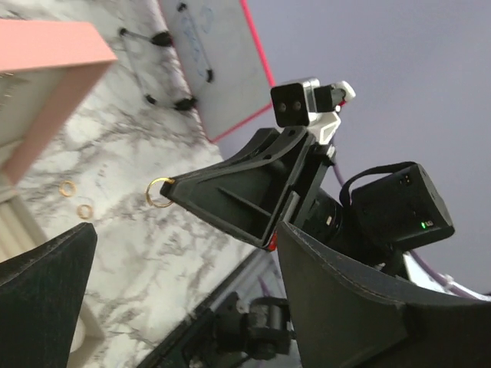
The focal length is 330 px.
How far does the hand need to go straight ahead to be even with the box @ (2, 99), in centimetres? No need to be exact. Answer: 8 centimetres
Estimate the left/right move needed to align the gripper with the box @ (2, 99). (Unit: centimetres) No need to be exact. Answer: 11 centimetres to the left
